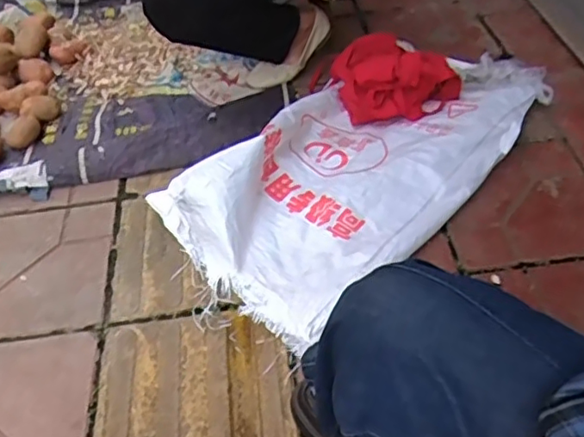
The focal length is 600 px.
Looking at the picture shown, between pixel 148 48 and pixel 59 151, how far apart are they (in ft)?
1.37

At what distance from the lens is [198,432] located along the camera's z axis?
84.9 centimetres

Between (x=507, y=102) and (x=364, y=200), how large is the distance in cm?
40.3

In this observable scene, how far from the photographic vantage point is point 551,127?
50.00 inches

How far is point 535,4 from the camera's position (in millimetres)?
1563

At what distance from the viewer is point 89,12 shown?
1.70 metres

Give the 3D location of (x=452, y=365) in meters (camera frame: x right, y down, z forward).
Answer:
(0.101, 0.093, 0.379)

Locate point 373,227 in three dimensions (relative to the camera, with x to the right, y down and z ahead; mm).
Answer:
(145, 16, 1072)

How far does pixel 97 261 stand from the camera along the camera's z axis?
1081 millimetres

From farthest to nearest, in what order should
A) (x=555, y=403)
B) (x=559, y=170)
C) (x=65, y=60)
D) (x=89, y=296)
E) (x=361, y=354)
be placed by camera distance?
(x=65, y=60), (x=559, y=170), (x=89, y=296), (x=361, y=354), (x=555, y=403)

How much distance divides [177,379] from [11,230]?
49.8 cm

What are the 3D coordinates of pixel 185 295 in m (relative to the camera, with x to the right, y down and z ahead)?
(-0.180, 0.131, 1.020)

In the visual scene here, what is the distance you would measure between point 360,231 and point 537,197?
1.197 feet

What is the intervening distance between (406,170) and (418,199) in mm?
57

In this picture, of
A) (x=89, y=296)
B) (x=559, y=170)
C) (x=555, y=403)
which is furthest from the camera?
(x=559, y=170)

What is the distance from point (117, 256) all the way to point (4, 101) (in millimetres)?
564

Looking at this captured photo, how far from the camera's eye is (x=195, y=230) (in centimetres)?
106.1

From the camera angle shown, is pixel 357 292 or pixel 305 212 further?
pixel 305 212

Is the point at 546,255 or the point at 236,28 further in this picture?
the point at 236,28

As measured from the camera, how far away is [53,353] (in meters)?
0.96

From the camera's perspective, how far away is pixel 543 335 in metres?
0.40

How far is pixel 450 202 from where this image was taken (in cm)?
111.1

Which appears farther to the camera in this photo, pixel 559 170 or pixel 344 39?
pixel 344 39
